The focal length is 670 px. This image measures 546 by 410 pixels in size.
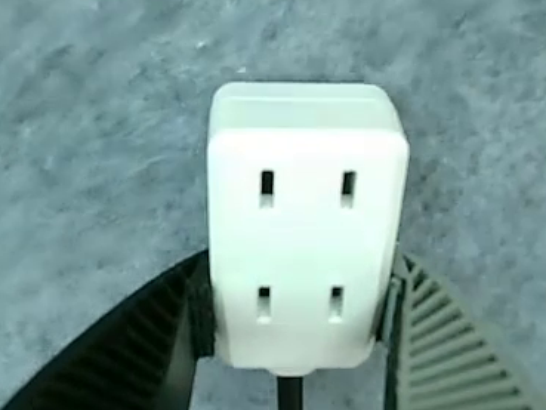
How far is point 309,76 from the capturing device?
0.112m

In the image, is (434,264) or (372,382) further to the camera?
(372,382)

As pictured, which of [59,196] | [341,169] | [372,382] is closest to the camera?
[341,169]

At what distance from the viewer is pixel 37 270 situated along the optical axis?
13.5cm

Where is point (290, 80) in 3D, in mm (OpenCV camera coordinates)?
(3, -21, 112)

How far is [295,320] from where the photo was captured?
12.2 centimetres

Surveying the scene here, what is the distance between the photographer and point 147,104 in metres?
0.113

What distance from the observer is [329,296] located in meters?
0.118

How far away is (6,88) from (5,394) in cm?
8.3

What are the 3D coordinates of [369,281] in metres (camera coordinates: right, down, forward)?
(0.017, 0.013, 0.116)

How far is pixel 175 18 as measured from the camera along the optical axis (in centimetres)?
10.4

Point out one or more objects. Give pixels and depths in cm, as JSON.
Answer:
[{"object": "white outlet socket", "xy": [307, 216], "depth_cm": 10.9}]

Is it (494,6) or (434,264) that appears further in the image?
(434,264)

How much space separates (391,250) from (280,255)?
0.019 metres

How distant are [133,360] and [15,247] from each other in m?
0.046

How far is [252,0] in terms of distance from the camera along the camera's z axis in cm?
10.3

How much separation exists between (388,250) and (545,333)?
0.205 feet

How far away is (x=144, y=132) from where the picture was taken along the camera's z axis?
0.117m
